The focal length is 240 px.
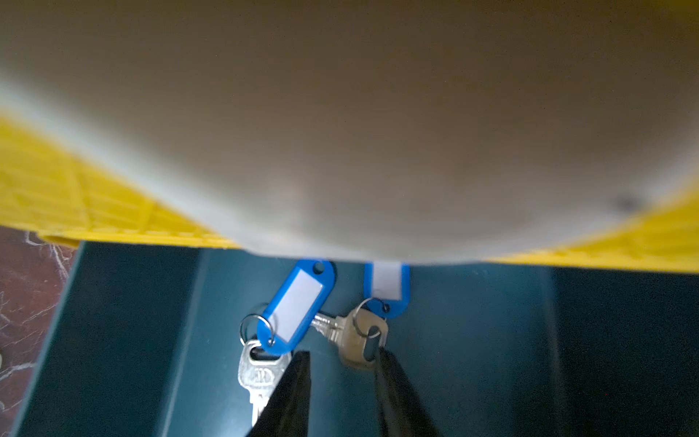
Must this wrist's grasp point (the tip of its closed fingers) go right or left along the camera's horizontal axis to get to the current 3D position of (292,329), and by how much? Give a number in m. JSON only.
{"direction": "left", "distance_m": 0.026}

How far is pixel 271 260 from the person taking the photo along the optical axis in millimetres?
139

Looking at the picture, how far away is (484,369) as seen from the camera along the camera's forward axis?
116mm

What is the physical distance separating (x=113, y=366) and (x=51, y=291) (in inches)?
8.11

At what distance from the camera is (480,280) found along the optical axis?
12.7 centimetres

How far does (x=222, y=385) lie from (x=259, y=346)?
0.02 meters

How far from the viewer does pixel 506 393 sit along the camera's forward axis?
0.369 feet

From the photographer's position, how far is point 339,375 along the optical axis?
0.12m

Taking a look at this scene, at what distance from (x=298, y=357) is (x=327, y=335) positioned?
0.04m

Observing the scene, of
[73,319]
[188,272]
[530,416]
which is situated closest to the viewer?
[73,319]

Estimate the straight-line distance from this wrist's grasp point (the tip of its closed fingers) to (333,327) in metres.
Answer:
0.03

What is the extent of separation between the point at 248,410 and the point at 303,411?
0.187 ft

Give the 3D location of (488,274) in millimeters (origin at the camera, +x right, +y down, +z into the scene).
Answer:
(77, 26, 128)

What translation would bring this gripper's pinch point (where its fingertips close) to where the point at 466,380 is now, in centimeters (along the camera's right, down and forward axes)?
(5.8, 2.0, 2.0)

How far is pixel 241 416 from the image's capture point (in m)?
0.12

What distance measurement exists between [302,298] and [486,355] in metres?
0.09

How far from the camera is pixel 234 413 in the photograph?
0.12 meters

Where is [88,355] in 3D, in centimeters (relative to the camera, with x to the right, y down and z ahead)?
(-9.5, 4.8, 9.2)

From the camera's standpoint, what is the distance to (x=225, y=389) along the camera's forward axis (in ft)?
0.40

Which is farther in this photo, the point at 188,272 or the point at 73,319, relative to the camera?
the point at 188,272

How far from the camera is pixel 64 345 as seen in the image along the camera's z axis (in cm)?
8.6

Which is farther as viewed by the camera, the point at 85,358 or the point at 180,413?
the point at 180,413

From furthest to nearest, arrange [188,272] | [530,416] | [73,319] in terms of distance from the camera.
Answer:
[188,272] → [530,416] → [73,319]

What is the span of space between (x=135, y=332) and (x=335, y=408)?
0.10m

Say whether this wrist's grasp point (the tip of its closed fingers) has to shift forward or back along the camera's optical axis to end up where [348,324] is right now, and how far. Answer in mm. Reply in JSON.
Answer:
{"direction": "forward", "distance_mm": 30}

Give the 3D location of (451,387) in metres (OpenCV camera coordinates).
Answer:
(0.052, 0.073, 0.115)
